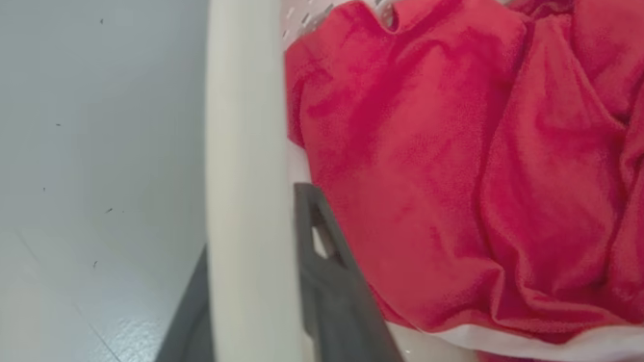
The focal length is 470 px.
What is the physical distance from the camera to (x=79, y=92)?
0.199m

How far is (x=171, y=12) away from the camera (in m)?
0.213

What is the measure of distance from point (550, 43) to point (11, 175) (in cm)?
23.5

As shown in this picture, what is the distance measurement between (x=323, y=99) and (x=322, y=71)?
0.011 metres

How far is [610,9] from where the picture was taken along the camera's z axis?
0.202 meters

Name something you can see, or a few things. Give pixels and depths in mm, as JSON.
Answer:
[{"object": "cloth", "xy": [536, 161], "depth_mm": 199}]

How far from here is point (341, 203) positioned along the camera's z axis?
0.640 feet

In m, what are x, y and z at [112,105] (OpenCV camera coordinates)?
(-0.094, -0.034, 0.203)

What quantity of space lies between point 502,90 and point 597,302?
95 mm

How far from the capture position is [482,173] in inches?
8.05

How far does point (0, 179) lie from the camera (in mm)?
187

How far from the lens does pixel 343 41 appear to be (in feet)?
0.635

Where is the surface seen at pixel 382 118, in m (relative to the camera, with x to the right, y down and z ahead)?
(0.025, -0.026, 0.198)

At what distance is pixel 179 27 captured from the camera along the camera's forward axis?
0.214 m

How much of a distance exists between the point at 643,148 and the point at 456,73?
7.8 centimetres
